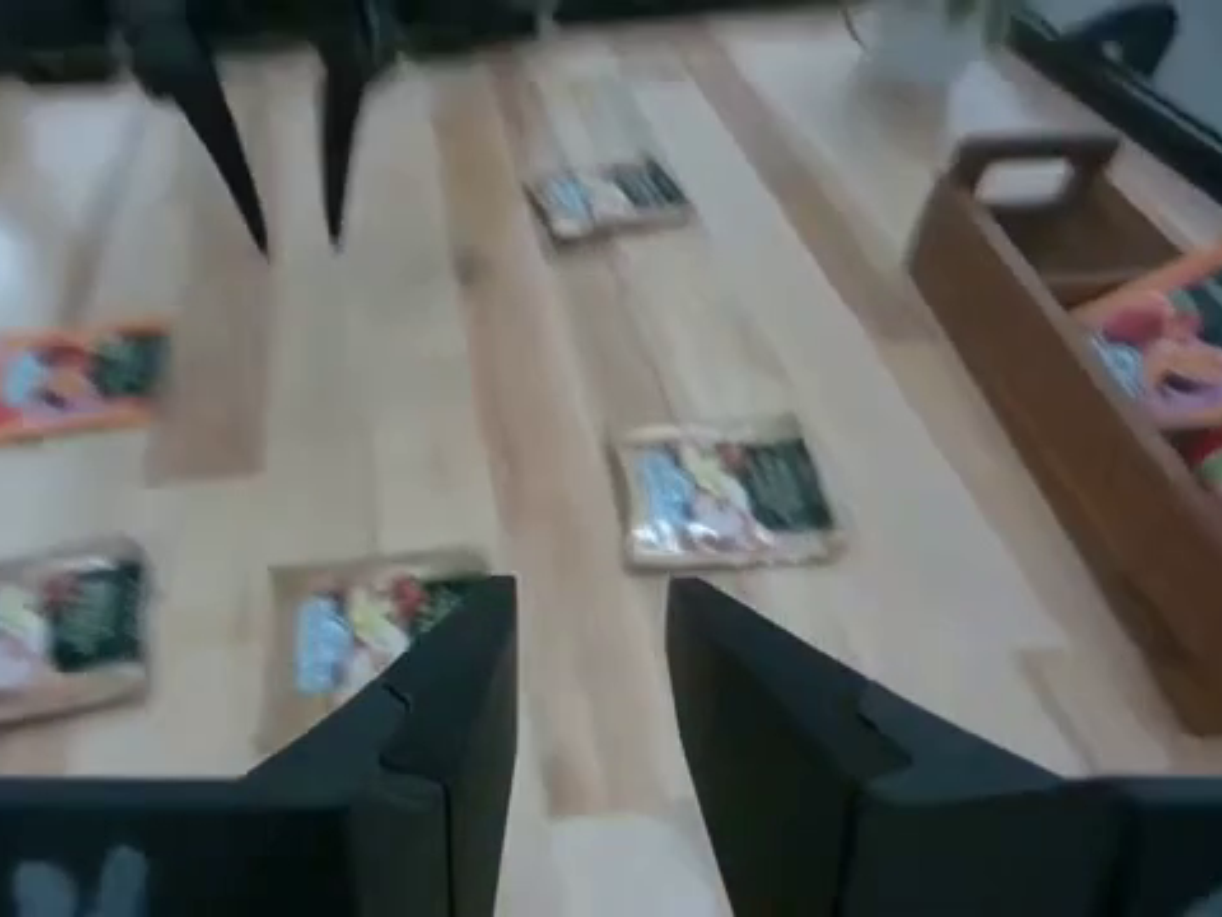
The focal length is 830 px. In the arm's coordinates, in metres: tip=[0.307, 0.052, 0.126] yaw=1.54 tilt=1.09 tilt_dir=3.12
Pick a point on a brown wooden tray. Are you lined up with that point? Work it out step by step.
Brown wooden tray: at (1011, 263)
Where the gripper would land, going straight down: (556, 899)
Gap right in the picture ≈ 0.182 m
Gap up in the picture ≈ 0.214 m
Picture right, in the arm's axes = (cos(yaw), sin(yaw)) = (cos(1.54), sin(1.54)) = (0.031, 1.000)
Picture up, in the arm's axes = (-sin(yaw), cos(yaw)) = (-1.000, 0.031)
Move = gap right · picture right + gap up · picture up = 0.182 · (0.031, 1.000) + 0.214 · (-1.000, 0.031) = (-0.208, 0.189) m
Target = tip + move = (0.307, 0.052) + (-0.208, 0.189) = (0.099, 0.241) m
Length of the move = √((-0.208)² + 0.189²) = 0.281 m
Lined up (within 0.02 m)? 0.281 ≥ 0.02, so no
